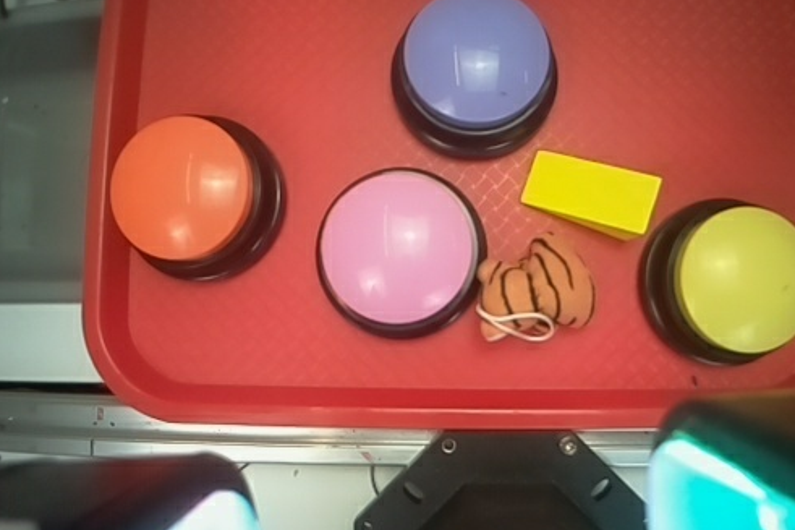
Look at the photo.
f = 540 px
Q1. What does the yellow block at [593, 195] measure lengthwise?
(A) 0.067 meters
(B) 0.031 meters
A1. (A)

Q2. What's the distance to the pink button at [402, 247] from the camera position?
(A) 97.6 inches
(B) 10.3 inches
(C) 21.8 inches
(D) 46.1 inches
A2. (B)

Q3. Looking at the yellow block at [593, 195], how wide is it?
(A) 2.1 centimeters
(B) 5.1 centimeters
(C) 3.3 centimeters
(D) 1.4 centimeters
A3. (C)

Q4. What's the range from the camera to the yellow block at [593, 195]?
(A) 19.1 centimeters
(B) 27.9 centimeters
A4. (B)

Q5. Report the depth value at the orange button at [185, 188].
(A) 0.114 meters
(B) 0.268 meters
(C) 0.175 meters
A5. (B)

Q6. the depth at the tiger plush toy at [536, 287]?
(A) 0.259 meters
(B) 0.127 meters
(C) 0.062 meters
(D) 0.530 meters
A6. (A)

